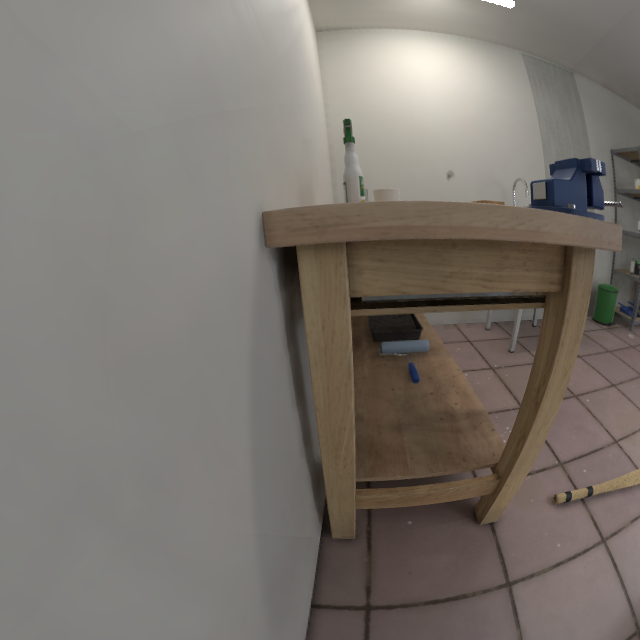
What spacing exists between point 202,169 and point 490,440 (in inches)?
35.95

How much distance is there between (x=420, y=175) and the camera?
1768mm

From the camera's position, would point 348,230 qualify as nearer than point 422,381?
Yes

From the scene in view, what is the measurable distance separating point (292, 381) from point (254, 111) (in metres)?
0.439

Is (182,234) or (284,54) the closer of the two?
(182,234)

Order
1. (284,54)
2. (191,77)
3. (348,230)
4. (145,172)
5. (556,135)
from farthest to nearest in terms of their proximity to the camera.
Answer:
(556,135) → (284,54) → (348,230) → (191,77) → (145,172)

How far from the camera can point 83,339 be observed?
91 mm

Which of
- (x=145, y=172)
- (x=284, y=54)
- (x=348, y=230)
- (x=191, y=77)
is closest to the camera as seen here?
(x=145, y=172)

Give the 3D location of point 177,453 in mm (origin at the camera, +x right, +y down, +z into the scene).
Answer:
(-94, 88, 150)

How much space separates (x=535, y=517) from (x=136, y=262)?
1.139m

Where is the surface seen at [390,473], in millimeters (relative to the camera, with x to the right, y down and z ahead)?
(185, 404, 633)

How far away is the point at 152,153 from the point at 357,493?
749 mm

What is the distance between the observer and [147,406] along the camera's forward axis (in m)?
0.131

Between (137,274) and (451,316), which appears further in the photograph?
(451,316)

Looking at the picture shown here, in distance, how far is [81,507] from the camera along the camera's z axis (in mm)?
68

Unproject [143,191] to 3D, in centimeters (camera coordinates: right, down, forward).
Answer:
(-10.4, -7.6, 12.7)

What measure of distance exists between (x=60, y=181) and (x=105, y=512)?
0.152 meters

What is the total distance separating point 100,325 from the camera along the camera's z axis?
10.2 cm

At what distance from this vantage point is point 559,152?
145.5 cm

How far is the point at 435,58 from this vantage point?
1364 mm

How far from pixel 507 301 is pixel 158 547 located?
0.600m

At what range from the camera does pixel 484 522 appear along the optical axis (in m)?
0.591

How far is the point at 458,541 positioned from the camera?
56.9 cm
